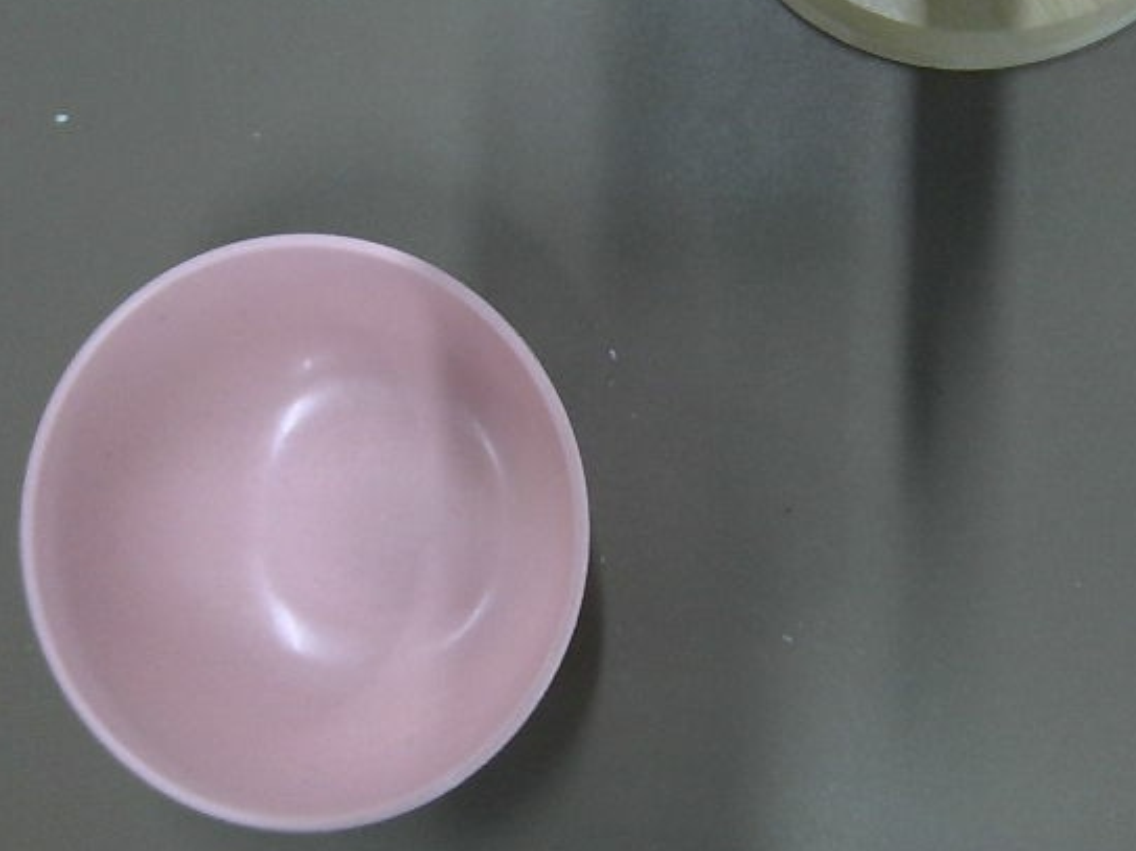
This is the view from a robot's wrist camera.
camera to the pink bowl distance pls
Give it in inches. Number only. 10.7
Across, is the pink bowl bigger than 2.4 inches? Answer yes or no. yes
